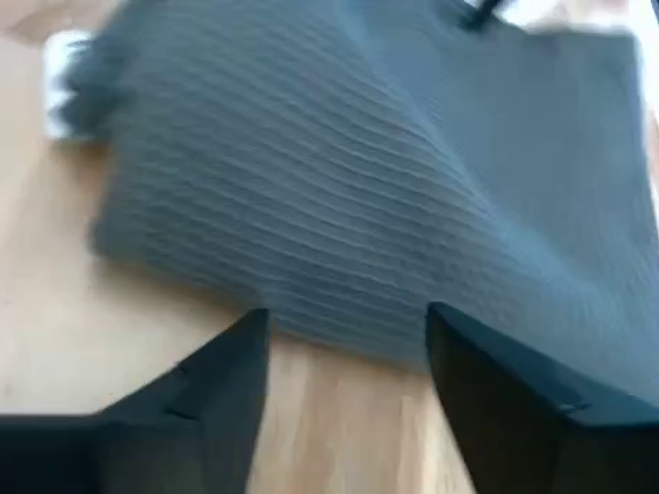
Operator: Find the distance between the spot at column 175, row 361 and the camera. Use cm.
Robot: approx. 11.1cm
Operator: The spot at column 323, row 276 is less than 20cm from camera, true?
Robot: yes
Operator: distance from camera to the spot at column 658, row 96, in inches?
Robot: approx. 11.8in
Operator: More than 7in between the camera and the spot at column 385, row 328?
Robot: no
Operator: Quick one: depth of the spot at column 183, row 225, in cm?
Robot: approx. 10.5cm
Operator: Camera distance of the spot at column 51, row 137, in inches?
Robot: approx. 4.7in
